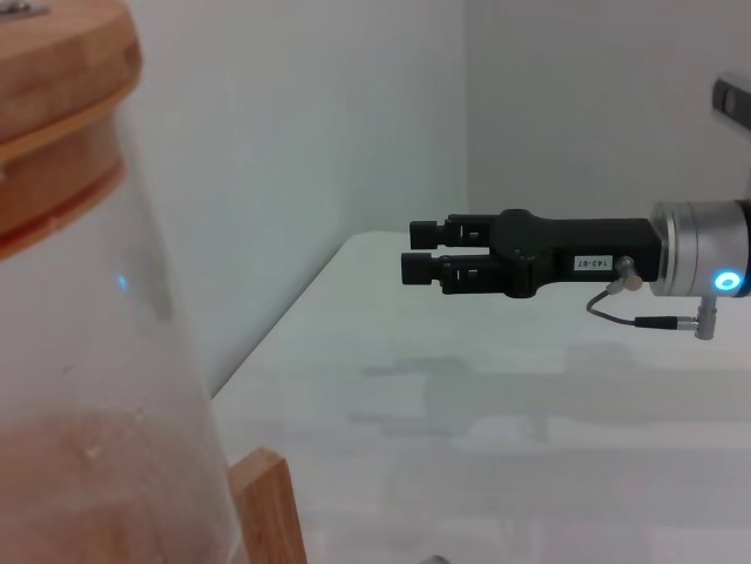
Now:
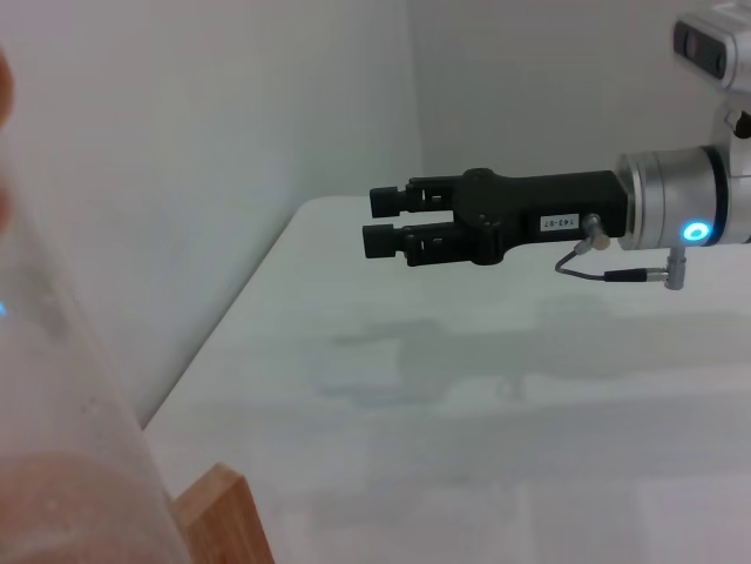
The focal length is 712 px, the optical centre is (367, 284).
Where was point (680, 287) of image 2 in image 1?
[709, 337]
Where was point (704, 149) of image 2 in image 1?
[739, 203]
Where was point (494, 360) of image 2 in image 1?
[521, 399]
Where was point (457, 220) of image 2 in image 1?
[492, 253]
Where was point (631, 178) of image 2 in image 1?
[666, 225]
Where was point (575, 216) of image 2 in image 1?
[609, 258]
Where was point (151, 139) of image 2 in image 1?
[209, 162]
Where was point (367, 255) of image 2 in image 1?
[404, 281]
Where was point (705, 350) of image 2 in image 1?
[734, 406]
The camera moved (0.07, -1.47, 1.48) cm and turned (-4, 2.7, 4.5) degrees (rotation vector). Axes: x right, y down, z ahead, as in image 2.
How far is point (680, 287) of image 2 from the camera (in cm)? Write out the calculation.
Match in image 1: (709, 337)
Lens distortion: small
With the camera's turn undone = (709, 337) rotated by (4, -2.7, -4.5) degrees = (669, 262)
Shift in y = 262 - 287 = -25 px
Pixels from centre = 262 - 284 = -22 px
Depth = (focal length · move down - pixels from centre · move ahead) / shift = (712 · (-1.47) - (-22) · 1.48) / (-25) = (-1046.64 - (-32.56)) / (-25) = -1014.08 / (-25) = 40.6 cm
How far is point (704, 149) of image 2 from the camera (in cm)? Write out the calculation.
Match in image 1: (739, 203)
Lens distortion: small
With the camera's turn undone = (739, 203) rotated by (4, -2.7, -4.5) degrees = (692, 127)
Shift in y = 127 - 149 = -22 px
Pixels from centre = 127 - 284 = -157 px
Depth = (focal length · move down - pixels from centre · move ahead) / shift = (712 · (-1.47) - (-157) · 1.48) / (-22) = (-1046.64 - (-232.36)) / (-22) = -814.28 / (-22) = 37.0 cm
